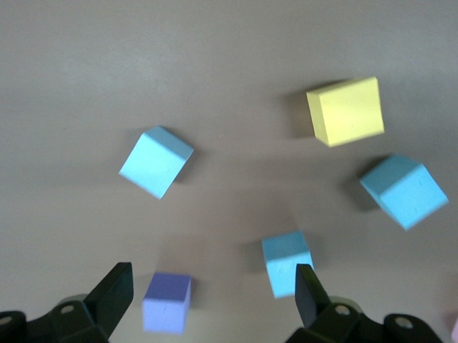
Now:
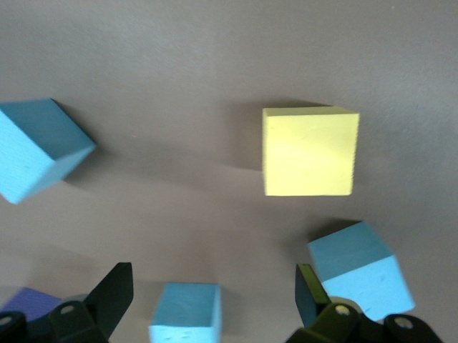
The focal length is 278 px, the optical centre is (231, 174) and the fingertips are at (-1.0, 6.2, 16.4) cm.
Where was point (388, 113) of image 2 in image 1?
[392, 72]
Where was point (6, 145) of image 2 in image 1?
[153, 158]
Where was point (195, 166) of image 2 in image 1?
[266, 145]
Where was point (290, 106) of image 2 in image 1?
[324, 86]
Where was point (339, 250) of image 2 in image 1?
[384, 176]
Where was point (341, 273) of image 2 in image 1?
[390, 188]
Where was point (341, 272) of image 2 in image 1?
[390, 188]
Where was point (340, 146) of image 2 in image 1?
[369, 101]
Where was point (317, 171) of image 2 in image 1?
[358, 121]
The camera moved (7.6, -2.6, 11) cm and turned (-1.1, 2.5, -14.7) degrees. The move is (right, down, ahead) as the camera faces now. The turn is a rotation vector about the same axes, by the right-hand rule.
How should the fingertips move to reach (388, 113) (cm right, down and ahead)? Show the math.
Same point in image 1: (392, 72)
Lens distortion: small, but the point shifts too little to triangulate reliably
Depth ≈ 24.0 cm
Right of the camera ≈ 13.7 cm
Down from the camera ≈ -5.4 cm
From the fingertips = (right, down, depth) - fingertips = (13.7, -5.4, 24.0) - (-1.0, 6.2, 16.4) = (14.7, -11.6, 7.6) cm
Between the fingers? no
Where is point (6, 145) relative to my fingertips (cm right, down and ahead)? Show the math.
Same point in image 1: (153, 158)
Lens distortion: small
Corrected for the turn = (153, 158) rotated by (1.1, -2.5, 14.7) degrees = (147, 131)
Shift in x = 147 - 6 = 141 px
Pixels from centre = 147 - 231 = -84 px
Depth = (focal length * move right - pixels from centre * move ahead) / shift = (278 * 7.6 - (-84) * 11) / 141 = (2112.8 - (-924)) / 141 = 3036.8 / 141 = 21.5 cm
Right of the camera ≈ -17.6 cm
Down from the camera ≈ -2.3 cm
From the fingertips = (right, down, depth) - fingertips = (-17.6, -2.3, 21.5) - (-1.0, 6.2, 16.4) = (-16.6, -8.5, 5.1) cm
Between the fingers? no
